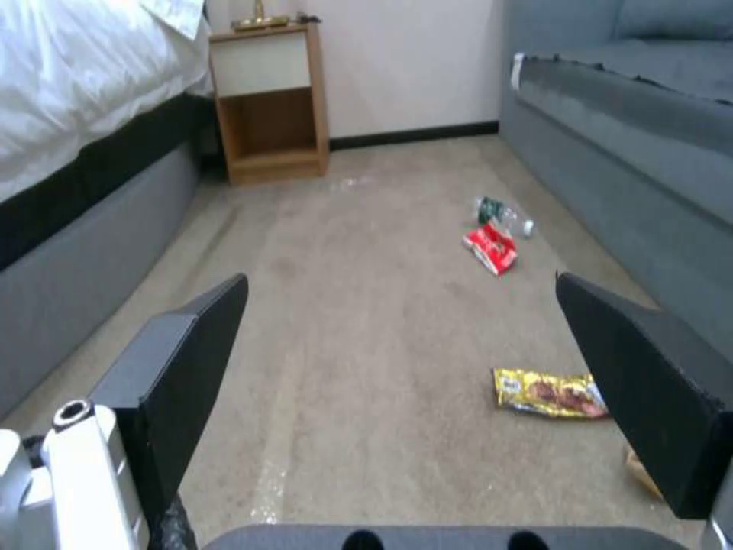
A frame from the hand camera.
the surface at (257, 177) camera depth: 1594 millimetres
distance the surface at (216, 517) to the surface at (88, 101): 750 millimetres
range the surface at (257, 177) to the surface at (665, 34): 1513 millimetres
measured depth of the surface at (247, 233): 1211 millimetres
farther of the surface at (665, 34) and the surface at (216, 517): the surface at (665, 34)
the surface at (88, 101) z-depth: 823 millimetres
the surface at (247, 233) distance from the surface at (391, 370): 718 millimetres
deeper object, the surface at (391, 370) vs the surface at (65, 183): the surface at (65, 183)
